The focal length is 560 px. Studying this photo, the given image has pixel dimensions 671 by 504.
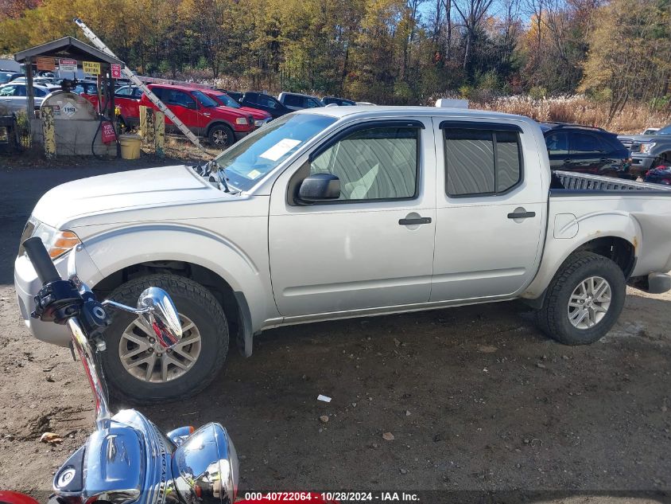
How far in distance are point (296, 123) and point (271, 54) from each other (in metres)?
39.2

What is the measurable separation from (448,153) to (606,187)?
7.96 ft

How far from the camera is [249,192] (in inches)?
149

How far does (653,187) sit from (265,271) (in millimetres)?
3945

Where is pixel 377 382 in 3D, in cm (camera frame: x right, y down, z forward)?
(31, 96, 415)

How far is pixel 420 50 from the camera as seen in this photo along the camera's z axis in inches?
1650

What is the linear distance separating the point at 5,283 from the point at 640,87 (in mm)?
36451

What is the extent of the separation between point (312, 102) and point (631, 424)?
21.0 m

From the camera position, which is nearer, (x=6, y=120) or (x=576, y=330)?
(x=576, y=330)

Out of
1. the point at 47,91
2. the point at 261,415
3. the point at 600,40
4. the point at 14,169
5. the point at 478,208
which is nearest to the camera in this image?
the point at 261,415

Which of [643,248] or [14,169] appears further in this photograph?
[14,169]

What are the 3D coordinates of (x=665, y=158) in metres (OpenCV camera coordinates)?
(8.24, -2.35, 14.07)

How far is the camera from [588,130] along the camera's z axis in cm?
1177

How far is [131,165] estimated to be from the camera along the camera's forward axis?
1382 centimetres

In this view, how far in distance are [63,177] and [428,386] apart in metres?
10.3

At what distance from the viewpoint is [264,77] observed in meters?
41.2

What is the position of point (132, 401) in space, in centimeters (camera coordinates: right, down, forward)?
(-129, 95, 358)

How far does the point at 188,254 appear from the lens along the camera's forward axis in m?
3.57

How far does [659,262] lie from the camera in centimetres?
512

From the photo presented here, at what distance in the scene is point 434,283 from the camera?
432cm

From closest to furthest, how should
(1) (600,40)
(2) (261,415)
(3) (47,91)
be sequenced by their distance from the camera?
1. (2) (261,415)
2. (3) (47,91)
3. (1) (600,40)

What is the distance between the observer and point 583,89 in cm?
3561

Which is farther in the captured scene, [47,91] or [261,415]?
[47,91]
